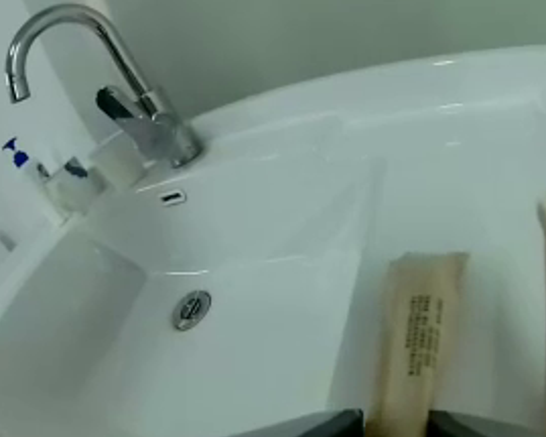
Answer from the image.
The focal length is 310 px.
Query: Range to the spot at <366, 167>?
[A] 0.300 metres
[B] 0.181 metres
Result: A
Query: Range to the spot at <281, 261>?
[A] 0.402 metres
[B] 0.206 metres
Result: A
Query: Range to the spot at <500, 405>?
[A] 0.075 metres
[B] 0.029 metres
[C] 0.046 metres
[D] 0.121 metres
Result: A
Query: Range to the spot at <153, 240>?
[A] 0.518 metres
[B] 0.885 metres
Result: A
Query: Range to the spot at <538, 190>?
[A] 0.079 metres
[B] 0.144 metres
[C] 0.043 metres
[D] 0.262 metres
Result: B
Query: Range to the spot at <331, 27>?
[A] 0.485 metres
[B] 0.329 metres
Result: A
